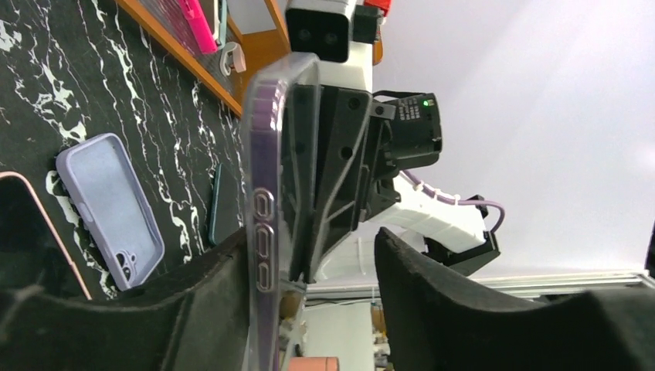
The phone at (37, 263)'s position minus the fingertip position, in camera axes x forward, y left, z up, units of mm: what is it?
(92, 206, -37)
